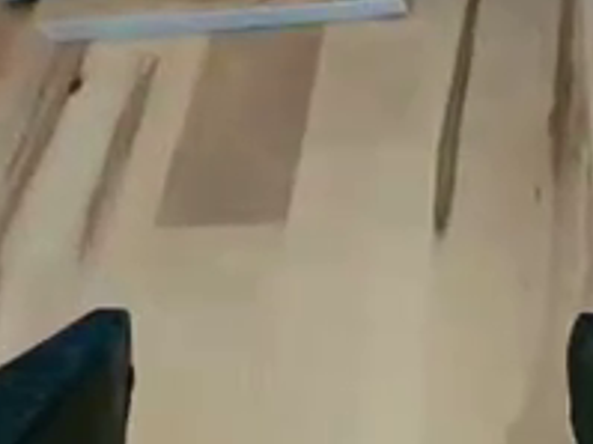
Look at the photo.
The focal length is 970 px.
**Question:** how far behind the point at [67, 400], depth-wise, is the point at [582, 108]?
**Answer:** 20.5cm.

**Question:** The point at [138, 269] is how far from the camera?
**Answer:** Depth: 29.3cm.

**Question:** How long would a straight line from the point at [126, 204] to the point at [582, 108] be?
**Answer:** Straight line: 14.5cm.

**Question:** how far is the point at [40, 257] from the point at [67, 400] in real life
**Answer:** I get 22.7cm.

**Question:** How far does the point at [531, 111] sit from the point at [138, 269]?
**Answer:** 12.9cm

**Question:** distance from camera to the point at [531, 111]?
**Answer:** 29.6cm, roughly.

